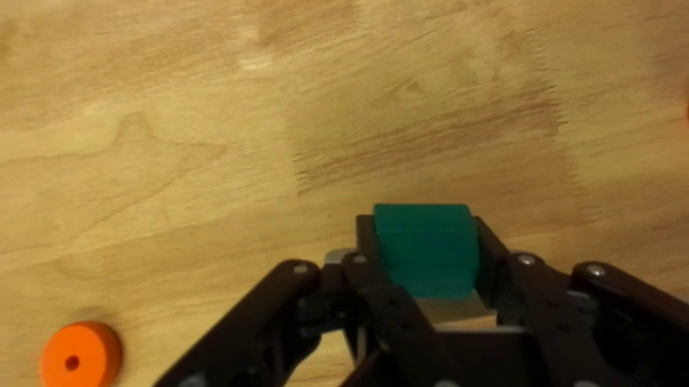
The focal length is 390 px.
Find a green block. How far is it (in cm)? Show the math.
Pixel: (427, 231)
Edge pixels: (425, 204), (425, 297)
Apparent span = 297 - 204 = 93 px
Actual span: about 3.7 cm
Depth = focal length * actual span / apparent span = 390 * 3.7 / 93 = 15.5 cm
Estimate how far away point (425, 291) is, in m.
0.15
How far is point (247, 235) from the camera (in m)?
0.20
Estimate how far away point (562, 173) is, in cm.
18.7
